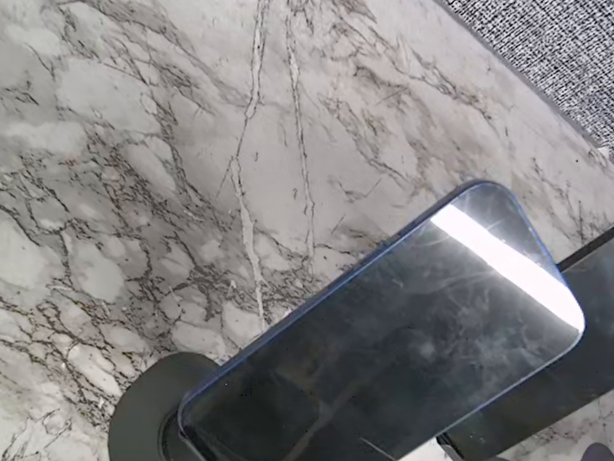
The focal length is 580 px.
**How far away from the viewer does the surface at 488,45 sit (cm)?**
Roughly 59.7 cm.

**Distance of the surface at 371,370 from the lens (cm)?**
Depth: 21.5 cm.

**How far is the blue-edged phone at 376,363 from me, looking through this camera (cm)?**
21.5 cm, roughly.

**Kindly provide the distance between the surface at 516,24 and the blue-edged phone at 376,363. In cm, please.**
About 45.8 cm.

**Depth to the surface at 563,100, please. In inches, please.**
That's 25.5 in.

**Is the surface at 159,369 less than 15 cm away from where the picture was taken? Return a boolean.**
False

